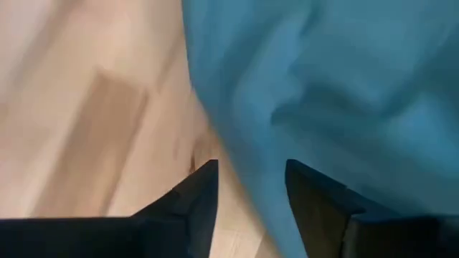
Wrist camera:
Measured sideways from the fingers, the position of the fabric seen at (324, 75) is 1.9 in right.
Projected onto the approach axis, the distance from the fingertips to the fabric seen at (324, 75) comes to 2.3 in.
Relative to where the jaws point in the wrist view, the fabric seen at (324, 75) is 1.4 in up.
